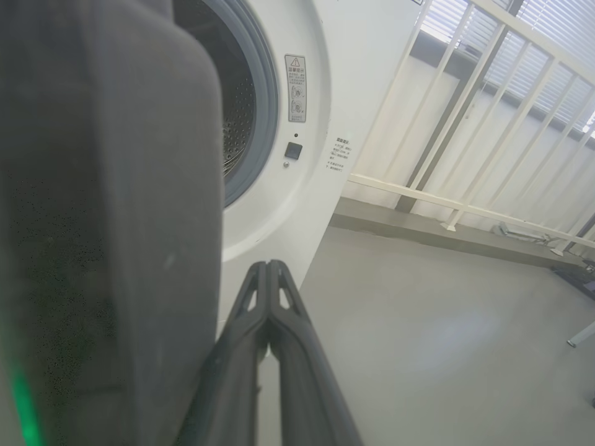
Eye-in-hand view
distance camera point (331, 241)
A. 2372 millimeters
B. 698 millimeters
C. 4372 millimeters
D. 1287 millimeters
D.
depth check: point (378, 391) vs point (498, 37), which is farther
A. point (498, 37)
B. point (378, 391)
A.
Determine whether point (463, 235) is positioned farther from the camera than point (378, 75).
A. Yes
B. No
A.
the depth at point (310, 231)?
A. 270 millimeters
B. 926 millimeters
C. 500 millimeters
C.
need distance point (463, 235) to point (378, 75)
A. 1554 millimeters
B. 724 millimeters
A.
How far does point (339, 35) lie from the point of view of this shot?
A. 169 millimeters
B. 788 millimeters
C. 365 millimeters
C.
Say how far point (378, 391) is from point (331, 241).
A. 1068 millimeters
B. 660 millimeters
B.
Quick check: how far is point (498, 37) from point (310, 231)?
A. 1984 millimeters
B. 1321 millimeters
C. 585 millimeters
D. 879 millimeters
B.
